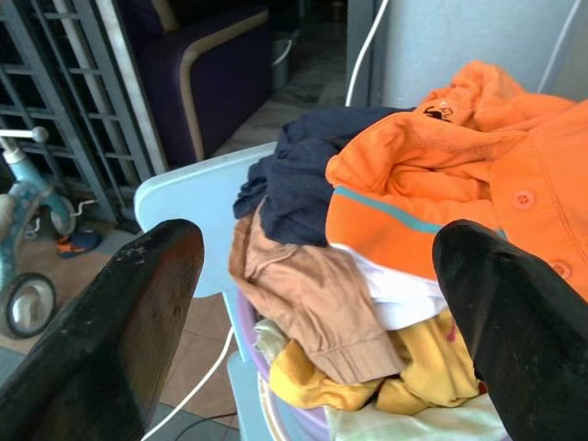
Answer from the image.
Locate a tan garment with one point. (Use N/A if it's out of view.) column 307, row 294
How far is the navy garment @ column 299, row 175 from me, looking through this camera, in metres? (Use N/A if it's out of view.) About 0.314 metres from the camera.
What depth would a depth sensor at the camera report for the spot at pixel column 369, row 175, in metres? About 0.267 metres from the camera.
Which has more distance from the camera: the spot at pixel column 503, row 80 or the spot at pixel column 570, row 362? It's the spot at pixel column 503, row 80.
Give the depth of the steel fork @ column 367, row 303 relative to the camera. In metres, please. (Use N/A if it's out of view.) N/A
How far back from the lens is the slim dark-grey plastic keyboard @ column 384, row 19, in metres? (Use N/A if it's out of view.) N/A
